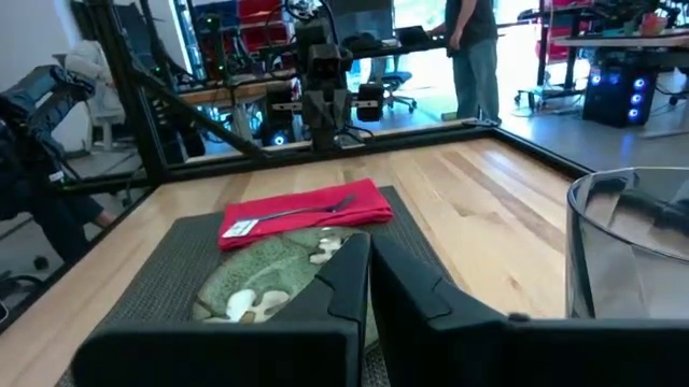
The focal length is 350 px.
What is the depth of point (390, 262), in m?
0.083
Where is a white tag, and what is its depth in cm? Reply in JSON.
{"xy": [240, 229], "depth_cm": 48.5}
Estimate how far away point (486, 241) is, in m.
0.412
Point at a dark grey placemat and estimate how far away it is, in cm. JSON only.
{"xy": [156, 300], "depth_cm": 38.4}
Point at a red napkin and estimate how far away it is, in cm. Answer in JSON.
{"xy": [369, 210], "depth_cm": 48.6}
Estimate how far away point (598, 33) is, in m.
3.467
